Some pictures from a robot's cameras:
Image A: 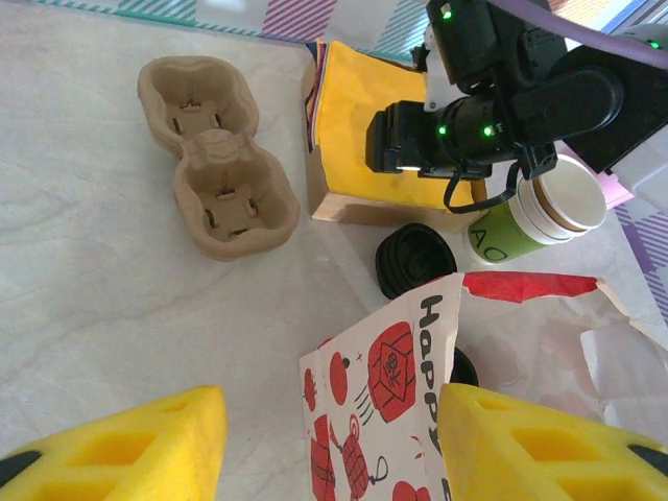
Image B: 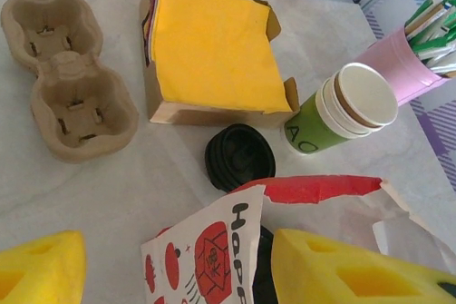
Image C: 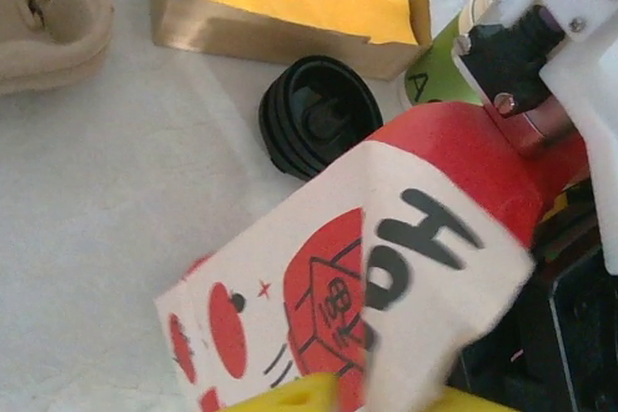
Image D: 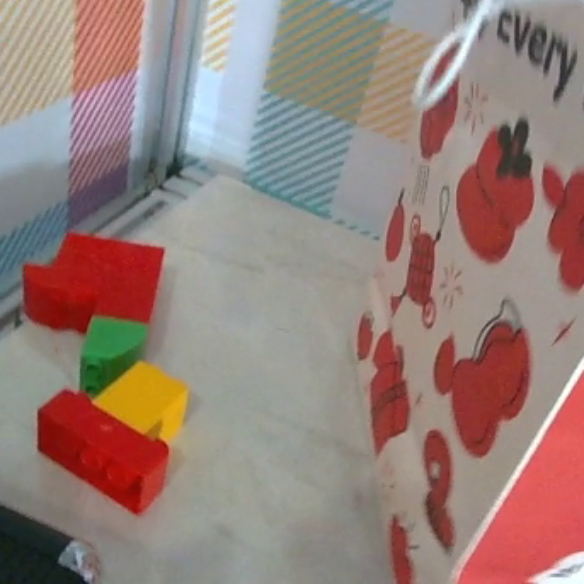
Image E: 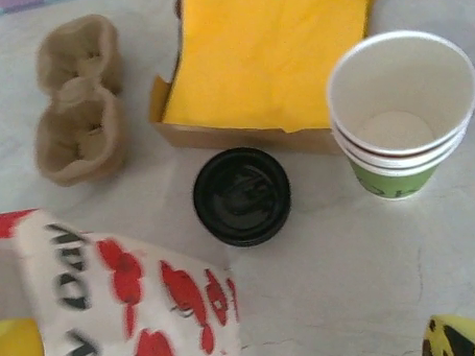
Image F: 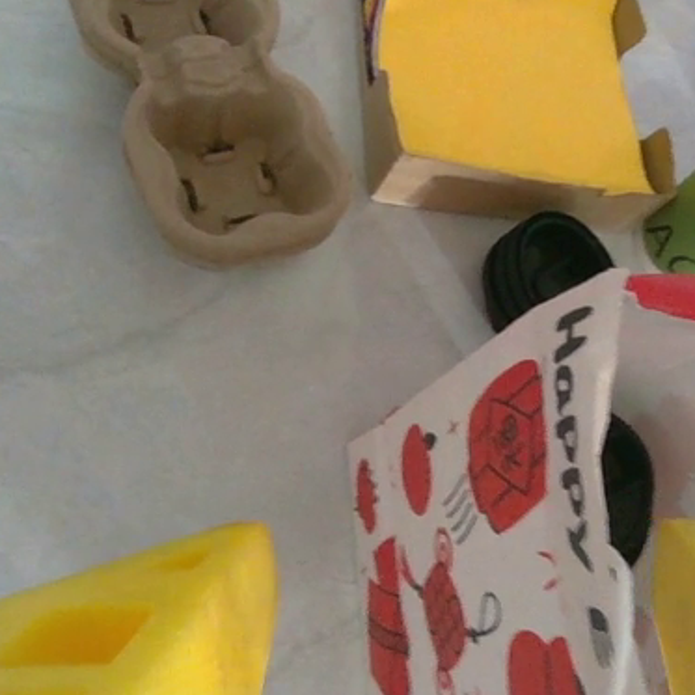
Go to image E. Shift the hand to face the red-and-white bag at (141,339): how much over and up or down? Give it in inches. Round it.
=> 2 inches to the left / 3 inches down
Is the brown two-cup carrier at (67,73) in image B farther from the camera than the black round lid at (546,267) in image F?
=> no
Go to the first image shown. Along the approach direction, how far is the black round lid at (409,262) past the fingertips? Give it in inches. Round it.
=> approximately 13 inches
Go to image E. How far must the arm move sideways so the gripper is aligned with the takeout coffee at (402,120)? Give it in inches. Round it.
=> 6 inches to the right
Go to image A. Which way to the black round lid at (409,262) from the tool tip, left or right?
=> right
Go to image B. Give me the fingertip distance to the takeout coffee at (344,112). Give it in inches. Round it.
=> approximately 15 inches
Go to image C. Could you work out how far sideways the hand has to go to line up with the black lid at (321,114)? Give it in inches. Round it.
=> 1 inch to the left
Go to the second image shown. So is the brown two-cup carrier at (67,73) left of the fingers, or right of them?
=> left
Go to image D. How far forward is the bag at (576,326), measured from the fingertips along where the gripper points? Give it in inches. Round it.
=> approximately 4 inches
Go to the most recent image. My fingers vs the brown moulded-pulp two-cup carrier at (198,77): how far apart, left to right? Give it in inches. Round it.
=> 5 inches to the left
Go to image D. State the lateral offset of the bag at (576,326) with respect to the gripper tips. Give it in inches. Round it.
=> 3 inches to the right
